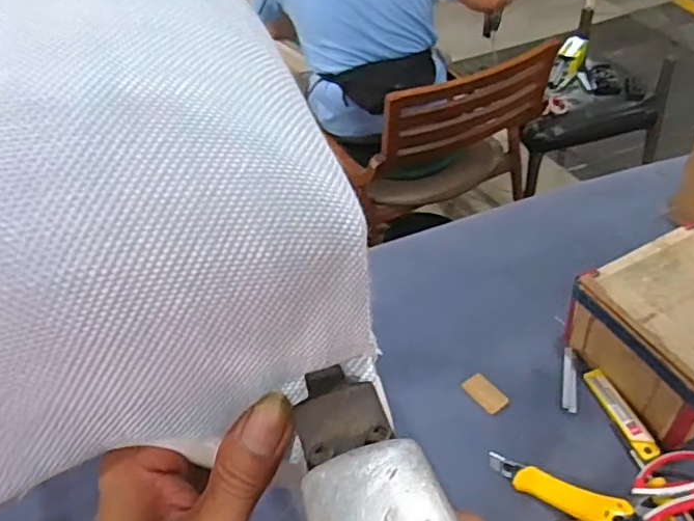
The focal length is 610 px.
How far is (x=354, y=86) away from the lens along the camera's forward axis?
160.0cm

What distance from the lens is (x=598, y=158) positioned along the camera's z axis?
2.431 m

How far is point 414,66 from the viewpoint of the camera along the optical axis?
65.91 inches

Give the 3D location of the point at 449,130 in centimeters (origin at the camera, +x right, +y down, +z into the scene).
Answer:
(25.4, -32.0, 149.9)

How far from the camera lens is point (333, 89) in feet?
5.416

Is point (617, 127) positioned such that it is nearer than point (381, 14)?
No

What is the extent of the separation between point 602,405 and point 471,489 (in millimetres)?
210

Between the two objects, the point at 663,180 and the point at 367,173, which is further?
the point at 367,173

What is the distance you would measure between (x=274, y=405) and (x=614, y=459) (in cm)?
65.2

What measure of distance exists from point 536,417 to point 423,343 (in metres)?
0.199

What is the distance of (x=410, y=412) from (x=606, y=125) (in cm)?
138.0

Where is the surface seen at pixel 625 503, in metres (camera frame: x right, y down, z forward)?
(0.314, 0.274, 0.663)

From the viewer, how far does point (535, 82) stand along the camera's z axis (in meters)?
1.503

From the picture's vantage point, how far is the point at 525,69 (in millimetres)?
1480

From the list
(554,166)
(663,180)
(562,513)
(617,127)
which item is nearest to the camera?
(562,513)

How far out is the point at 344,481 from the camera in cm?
17.0

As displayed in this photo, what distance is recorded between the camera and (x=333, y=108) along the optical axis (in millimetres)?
1687

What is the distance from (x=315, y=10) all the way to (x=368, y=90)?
0.235m

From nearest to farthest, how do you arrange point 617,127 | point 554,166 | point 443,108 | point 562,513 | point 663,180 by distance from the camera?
point 562,513
point 663,180
point 443,108
point 617,127
point 554,166

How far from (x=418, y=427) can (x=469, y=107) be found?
3.026 ft

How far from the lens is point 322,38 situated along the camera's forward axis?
1595 millimetres

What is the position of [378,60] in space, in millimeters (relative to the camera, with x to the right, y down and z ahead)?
(83, -525, 1615)

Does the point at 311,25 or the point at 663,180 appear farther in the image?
the point at 311,25
